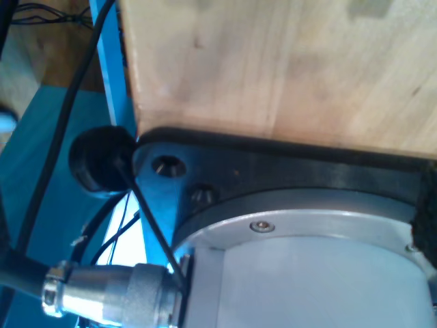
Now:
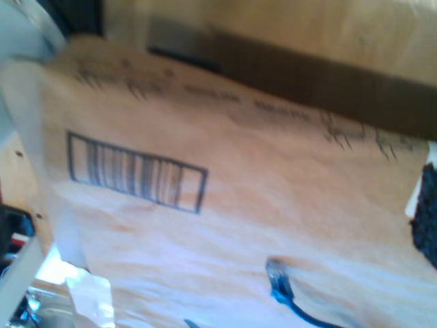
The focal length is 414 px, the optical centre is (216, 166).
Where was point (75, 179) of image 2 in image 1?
out of view
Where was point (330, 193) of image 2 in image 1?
out of view
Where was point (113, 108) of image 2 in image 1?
out of view
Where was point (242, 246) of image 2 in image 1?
out of view
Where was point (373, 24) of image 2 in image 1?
out of view
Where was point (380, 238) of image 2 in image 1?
out of view
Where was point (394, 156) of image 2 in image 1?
out of view
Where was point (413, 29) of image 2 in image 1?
out of view
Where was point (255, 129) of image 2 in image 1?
out of view
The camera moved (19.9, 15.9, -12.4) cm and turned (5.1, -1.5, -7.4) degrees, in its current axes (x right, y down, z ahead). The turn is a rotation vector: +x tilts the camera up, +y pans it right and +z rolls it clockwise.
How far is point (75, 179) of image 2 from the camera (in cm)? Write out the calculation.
Same point in image 1: out of view, so can't triangulate
Depth ≈ 24.2 cm
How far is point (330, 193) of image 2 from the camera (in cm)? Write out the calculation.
Same point in image 1: out of view, so can't triangulate
Depth ≈ 20.4 cm
